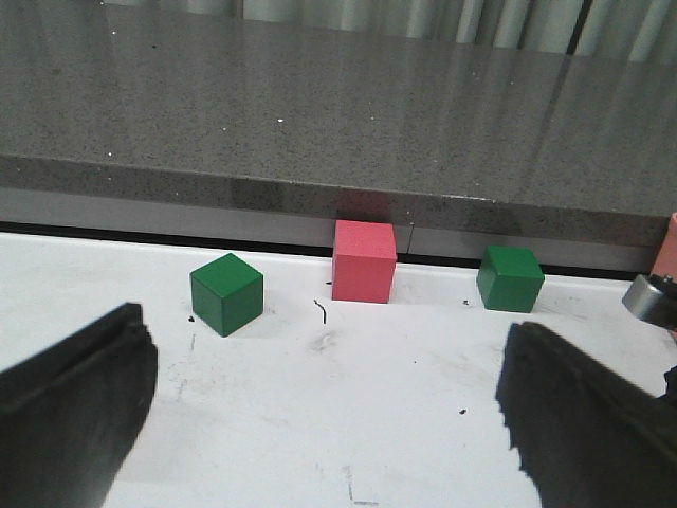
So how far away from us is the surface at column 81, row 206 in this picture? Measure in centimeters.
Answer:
That's 55.7 centimeters.
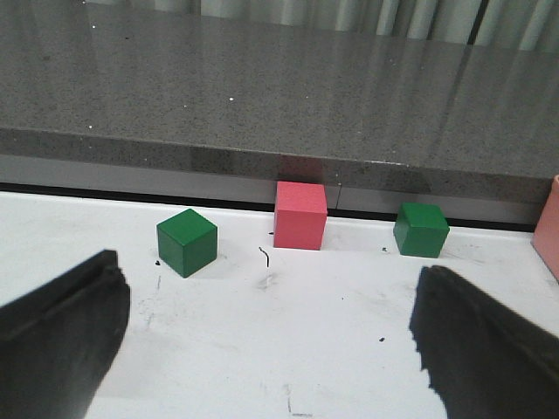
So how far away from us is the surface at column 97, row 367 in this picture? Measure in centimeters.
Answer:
That's 9.0 centimeters.
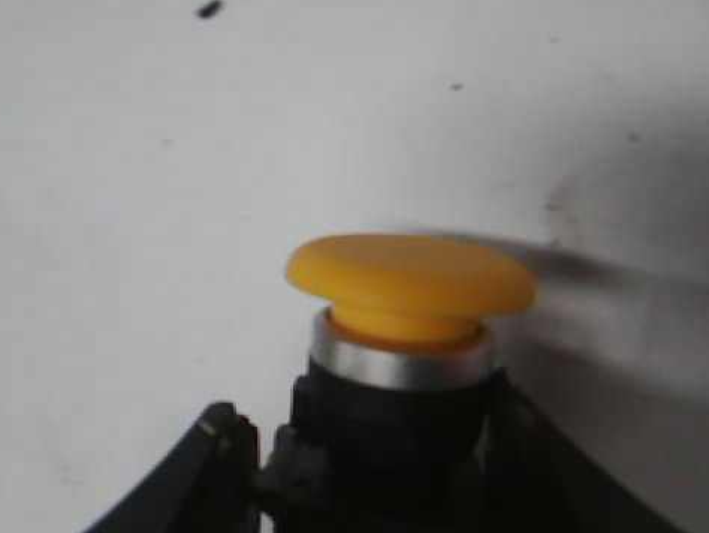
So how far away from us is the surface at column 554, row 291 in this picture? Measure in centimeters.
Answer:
That's 14.0 centimeters.
